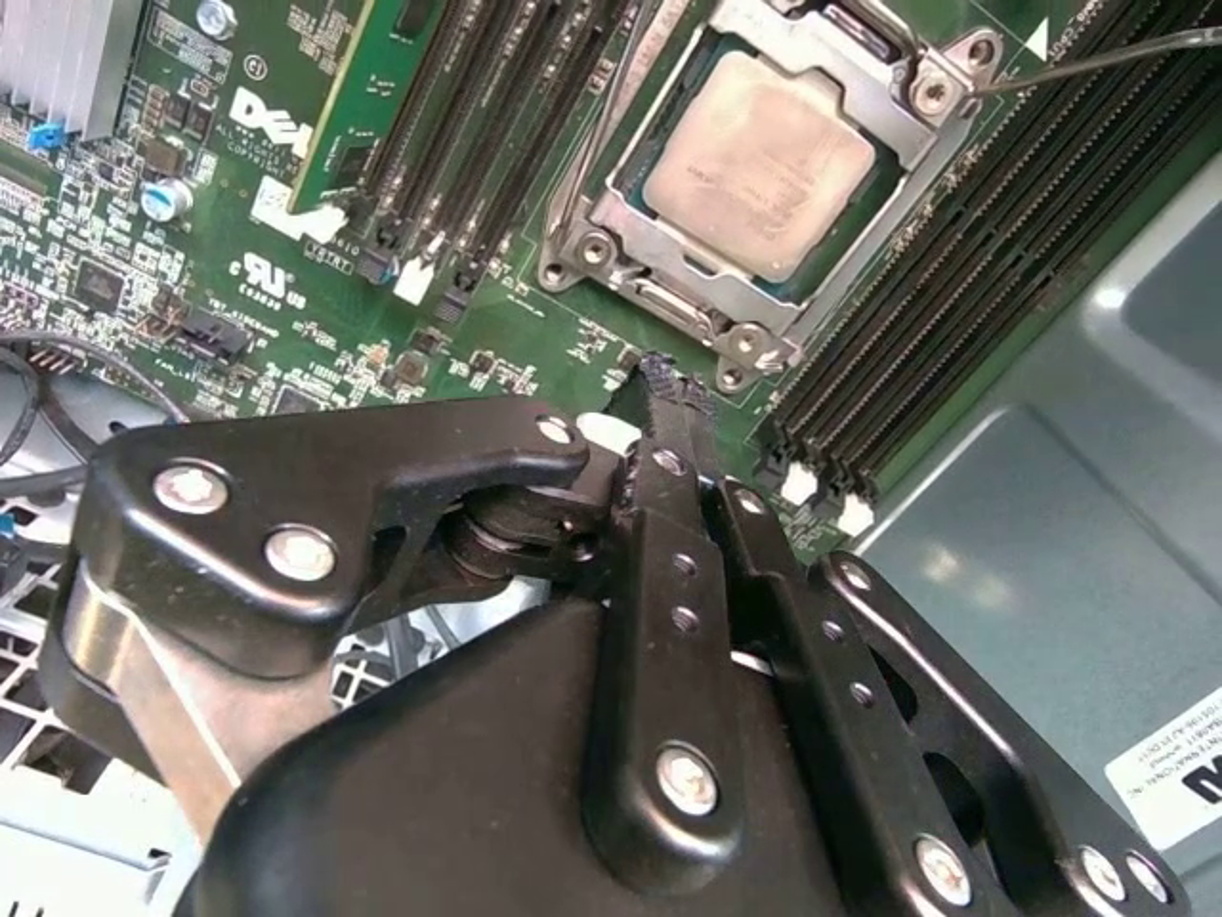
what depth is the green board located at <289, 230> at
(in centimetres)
19.1 cm.
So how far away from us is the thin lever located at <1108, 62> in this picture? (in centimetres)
13.6 cm.
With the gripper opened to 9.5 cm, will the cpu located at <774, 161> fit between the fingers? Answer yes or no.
Yes.
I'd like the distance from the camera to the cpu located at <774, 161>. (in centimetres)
17.2 cm.
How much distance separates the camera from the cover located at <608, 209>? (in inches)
7.1 in.
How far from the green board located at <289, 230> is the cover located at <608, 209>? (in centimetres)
8.2 cm.
